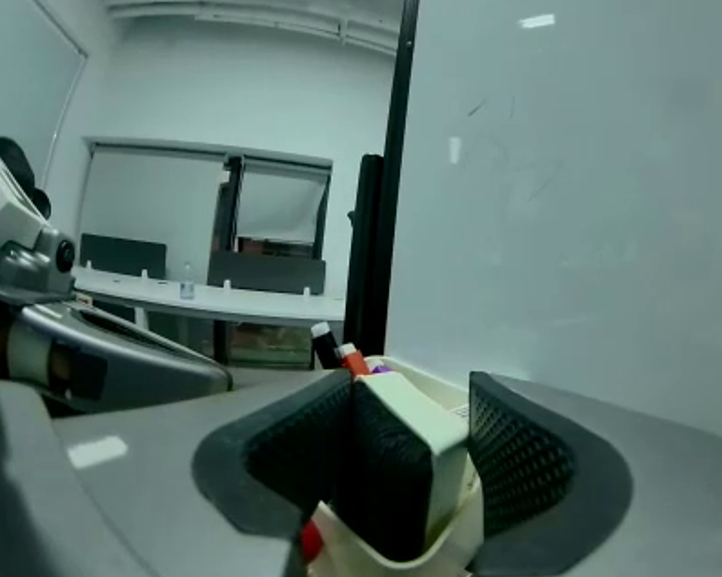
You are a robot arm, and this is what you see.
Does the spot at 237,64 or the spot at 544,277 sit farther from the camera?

the spot at 237,64

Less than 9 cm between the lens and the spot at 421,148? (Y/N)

N

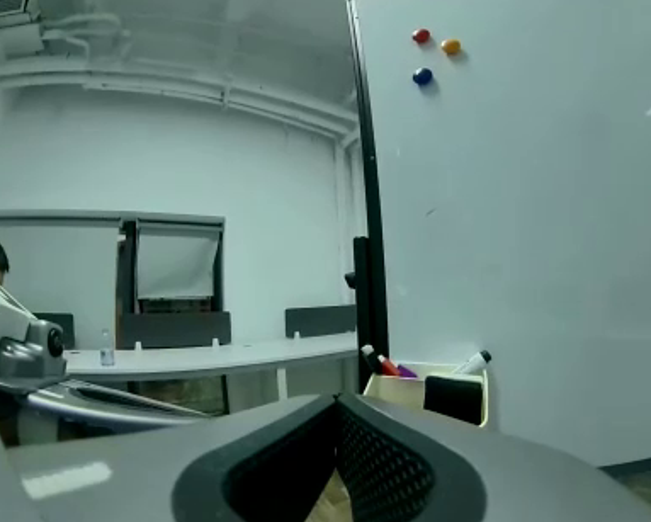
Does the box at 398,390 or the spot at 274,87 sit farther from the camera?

the spot at 274,87

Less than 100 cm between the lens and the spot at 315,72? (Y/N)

N

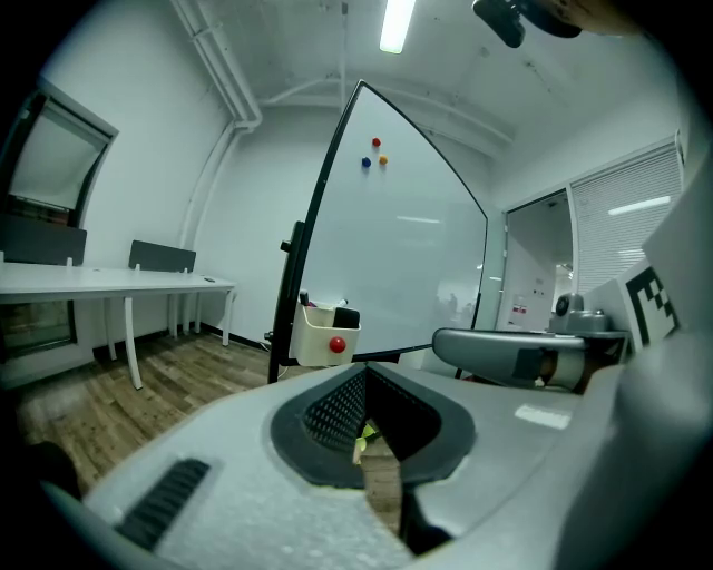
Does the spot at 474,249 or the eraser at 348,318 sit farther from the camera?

the spot at 474,249

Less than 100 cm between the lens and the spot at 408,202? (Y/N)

Y

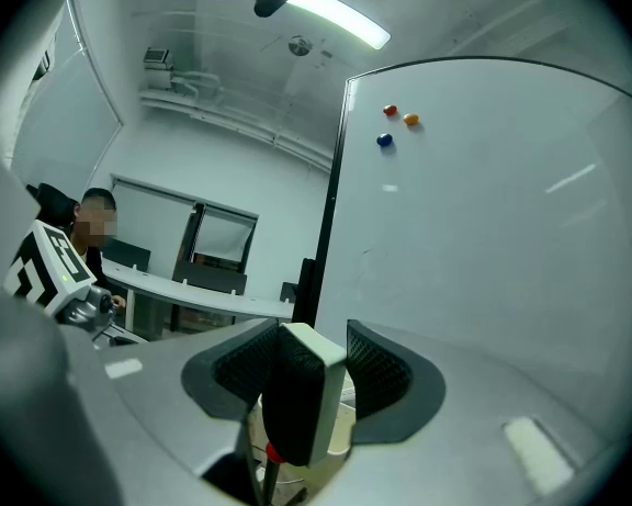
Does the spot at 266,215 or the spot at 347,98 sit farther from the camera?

the spot at 266,215

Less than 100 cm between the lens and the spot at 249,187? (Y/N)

N

